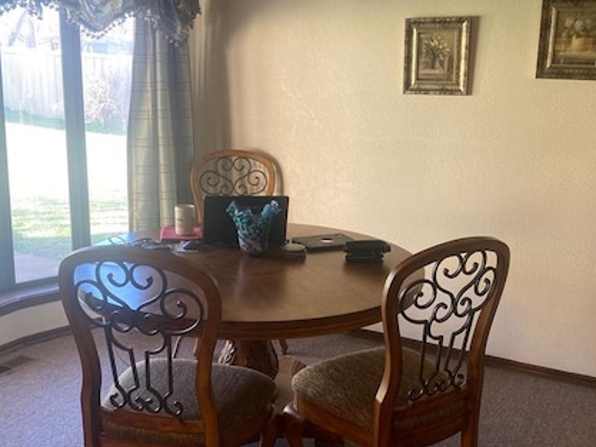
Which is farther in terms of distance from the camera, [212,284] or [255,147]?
[255,147]

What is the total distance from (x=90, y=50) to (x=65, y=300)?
201cm

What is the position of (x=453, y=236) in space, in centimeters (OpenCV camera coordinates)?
(76, 6, 313)

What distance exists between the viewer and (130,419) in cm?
173

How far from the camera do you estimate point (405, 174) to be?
3176mm

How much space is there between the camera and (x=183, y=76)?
3.43m

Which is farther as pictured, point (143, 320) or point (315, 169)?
point (315, 169)

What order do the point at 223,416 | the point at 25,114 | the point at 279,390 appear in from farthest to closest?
the point at 25,114 → the point at 279,390 → the point at 223,416

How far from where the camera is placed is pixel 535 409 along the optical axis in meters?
2.70

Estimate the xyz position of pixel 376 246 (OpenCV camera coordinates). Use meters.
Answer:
(0.27, 0.08, 2.21)

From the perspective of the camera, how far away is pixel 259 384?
1.96 m

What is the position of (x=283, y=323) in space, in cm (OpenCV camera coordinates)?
(-4, 26, 169)

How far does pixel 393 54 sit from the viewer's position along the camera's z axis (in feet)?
10.1

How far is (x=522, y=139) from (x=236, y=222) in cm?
143

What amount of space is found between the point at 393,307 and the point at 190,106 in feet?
7.37

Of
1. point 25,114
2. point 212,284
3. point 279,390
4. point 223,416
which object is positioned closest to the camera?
point 212,284

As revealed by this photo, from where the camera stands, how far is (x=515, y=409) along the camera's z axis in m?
2.70

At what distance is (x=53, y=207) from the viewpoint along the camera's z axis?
3289 millimetres

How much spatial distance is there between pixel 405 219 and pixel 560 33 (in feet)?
3.66

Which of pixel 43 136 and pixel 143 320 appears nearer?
pixel 143 320

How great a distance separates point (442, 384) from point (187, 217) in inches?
46.2

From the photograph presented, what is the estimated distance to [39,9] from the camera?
8.85 feet

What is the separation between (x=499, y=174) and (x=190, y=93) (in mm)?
1704
